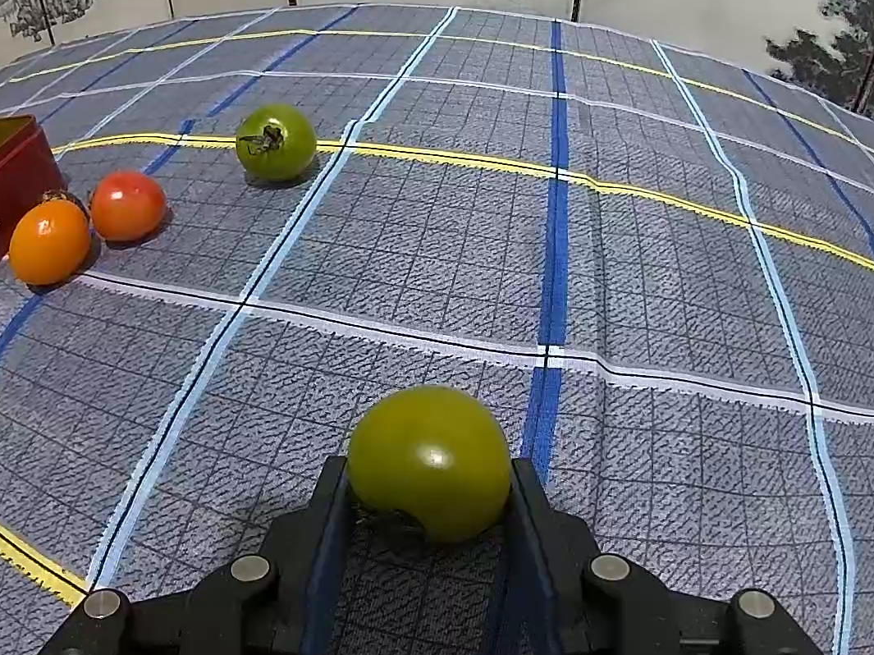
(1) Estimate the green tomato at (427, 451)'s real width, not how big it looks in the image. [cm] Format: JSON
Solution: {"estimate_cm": 3.6}
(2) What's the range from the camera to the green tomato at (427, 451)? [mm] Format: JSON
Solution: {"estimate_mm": 100}
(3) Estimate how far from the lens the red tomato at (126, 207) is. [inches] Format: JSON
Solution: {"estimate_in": 7.0}
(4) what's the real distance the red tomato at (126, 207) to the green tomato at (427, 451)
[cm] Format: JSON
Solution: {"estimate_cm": 16.7}
